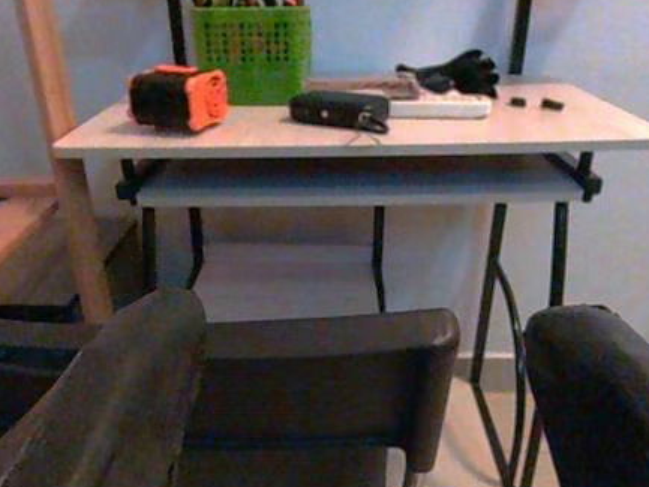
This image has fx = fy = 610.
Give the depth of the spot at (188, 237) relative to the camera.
Roughly 114.7cm from the viewpoint.

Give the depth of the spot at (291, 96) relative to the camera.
Roughly 82.3cm from the viewpoint.

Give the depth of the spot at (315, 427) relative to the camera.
Roughly 36.1cm from the viewpoint.

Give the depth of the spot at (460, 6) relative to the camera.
Roughly 97.3cm from the viewpoint.

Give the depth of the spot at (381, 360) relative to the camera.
Roughly 30.5cm from the viewpoint.

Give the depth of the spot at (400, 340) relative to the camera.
Roughly 30.1cm from the viewpoint.

